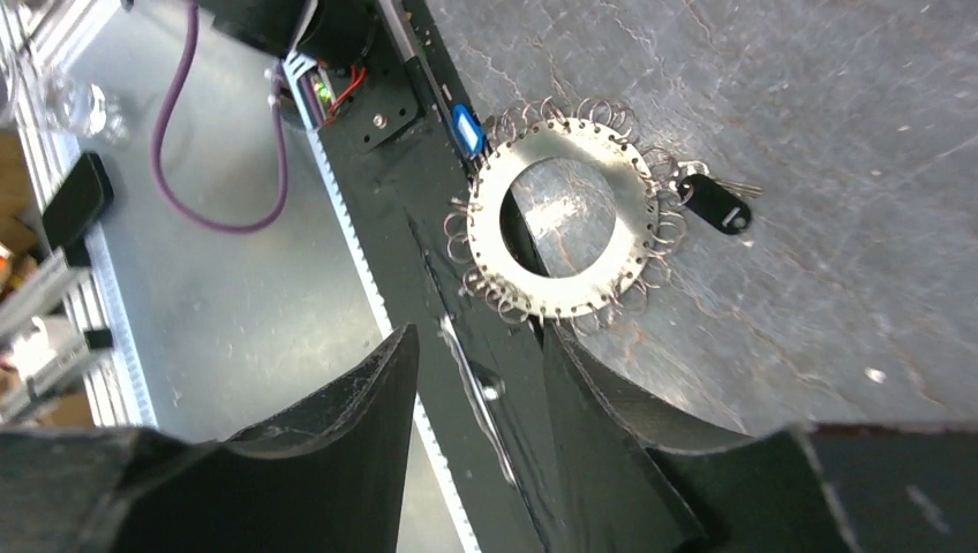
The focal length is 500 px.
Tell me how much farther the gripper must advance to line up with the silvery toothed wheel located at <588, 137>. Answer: 8.3 in.
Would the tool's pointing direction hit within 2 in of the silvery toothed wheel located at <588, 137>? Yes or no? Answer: No.
